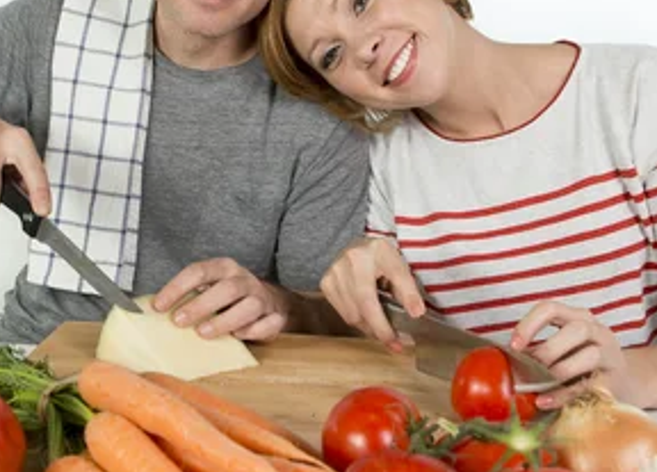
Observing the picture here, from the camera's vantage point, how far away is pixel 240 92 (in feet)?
5.51

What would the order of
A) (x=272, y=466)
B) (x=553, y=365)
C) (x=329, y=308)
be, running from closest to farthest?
(x=272, y=466) → (x=553, y=365) → (x=329, y=308)

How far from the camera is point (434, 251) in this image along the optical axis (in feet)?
5.23

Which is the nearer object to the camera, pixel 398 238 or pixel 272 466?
pixel 272 466

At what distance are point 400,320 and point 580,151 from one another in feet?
1.19

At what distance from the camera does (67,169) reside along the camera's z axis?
5.55ft

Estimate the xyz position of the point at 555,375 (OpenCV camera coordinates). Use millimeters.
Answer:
(217, 133, 1128)

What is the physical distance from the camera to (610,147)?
1.54 metres

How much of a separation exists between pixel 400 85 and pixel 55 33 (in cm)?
55

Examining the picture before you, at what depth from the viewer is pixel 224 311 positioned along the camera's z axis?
53.0 inches

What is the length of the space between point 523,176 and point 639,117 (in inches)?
6.6

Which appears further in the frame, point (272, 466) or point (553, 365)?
point (553, 365)

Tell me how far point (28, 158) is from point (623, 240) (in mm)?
777

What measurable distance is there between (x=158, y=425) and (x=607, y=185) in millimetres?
877

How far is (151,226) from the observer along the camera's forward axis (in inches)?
68.0

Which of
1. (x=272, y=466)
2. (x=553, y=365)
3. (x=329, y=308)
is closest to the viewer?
(x=272, y=466)

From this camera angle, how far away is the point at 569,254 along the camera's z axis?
5.11 ft

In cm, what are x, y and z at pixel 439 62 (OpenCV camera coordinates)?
(14, -22, 146)

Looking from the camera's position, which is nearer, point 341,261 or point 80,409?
point 80,409

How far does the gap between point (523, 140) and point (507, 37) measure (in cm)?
142

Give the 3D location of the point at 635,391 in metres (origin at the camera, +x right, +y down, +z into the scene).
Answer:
(0.31, 0.16, 1.21)

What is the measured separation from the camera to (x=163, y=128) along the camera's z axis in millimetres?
1692

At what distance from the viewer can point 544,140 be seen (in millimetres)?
1557
